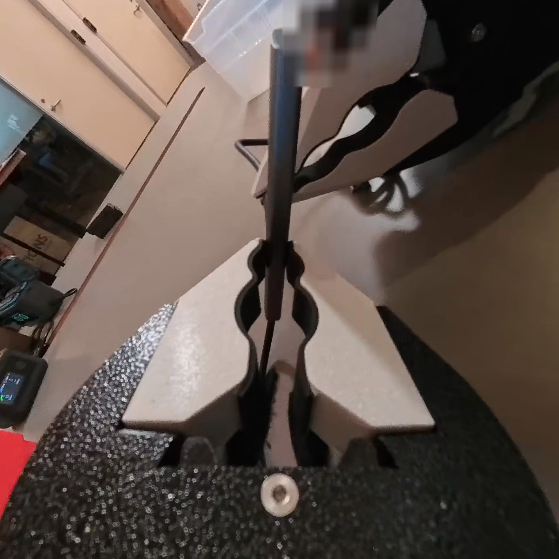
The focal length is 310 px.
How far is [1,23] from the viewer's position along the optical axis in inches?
119.83

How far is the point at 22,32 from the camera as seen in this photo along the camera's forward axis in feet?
10.407

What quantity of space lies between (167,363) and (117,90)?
4.922 metres

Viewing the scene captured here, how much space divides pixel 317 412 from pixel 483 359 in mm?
91

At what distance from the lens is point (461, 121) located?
0.151 m

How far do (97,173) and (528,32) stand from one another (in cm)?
444.3

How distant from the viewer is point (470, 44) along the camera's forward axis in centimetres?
13.0

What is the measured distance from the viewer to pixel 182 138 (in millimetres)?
538

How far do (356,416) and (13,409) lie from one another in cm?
43.1

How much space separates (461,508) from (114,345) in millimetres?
330

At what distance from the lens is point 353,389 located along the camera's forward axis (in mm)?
71

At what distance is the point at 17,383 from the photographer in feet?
1.163

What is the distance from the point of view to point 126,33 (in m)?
3.963

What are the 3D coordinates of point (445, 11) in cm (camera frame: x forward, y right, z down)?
(12.1, 6.4, -10.3)

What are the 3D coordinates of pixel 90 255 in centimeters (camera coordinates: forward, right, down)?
(51.8, -31.5, -3.9)

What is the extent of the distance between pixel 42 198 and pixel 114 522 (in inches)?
167.71

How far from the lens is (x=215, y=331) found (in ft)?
0.279

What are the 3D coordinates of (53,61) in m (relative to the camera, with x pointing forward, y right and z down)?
(3.373, -2.468, -2.367)
